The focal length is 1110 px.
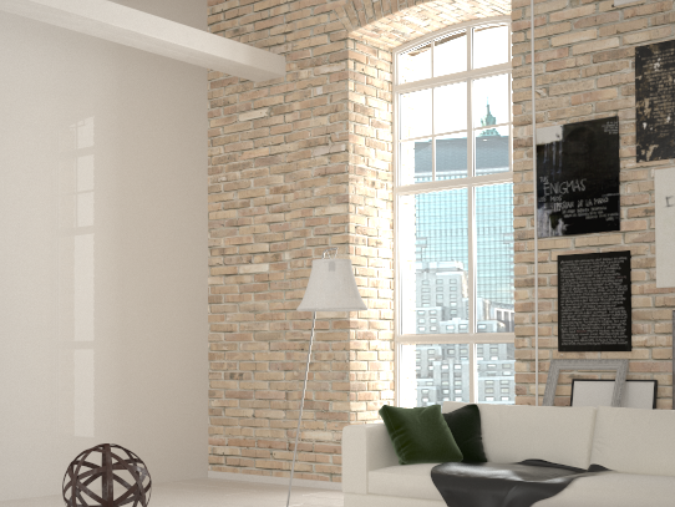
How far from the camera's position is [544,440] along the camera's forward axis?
661 centimetres

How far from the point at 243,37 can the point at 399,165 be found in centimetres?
180

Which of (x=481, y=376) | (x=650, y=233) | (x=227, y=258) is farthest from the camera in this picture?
(x=227, y=258)

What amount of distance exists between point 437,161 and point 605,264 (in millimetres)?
2116

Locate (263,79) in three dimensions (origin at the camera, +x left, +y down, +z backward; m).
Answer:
(0.65, -1.51, -9.76)

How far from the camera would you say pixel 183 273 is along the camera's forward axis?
980cm

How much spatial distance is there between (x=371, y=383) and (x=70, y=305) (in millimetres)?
2574

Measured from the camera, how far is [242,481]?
955 centimetres

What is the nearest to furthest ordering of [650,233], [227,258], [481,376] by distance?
[650,233] → [481,376] → [227,258]

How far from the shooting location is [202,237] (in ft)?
32.9

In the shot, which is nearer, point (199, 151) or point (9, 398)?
point (9, 398)

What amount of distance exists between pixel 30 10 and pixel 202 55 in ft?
5.48

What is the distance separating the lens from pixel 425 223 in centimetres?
959

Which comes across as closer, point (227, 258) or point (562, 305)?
point (562, 305)

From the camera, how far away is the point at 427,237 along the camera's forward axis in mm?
9564

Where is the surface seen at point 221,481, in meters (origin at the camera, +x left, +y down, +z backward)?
(1.01, 1.98, -9.53)

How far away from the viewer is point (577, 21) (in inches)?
323

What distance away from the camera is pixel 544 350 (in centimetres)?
812

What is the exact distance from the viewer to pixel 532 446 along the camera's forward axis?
663 centimetres

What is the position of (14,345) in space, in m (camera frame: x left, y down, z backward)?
(2.45, 0.69, -8.20)

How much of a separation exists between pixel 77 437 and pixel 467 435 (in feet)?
11.3

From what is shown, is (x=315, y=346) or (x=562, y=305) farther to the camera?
(x=315, y=346)

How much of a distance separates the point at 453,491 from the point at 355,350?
3.21 meters
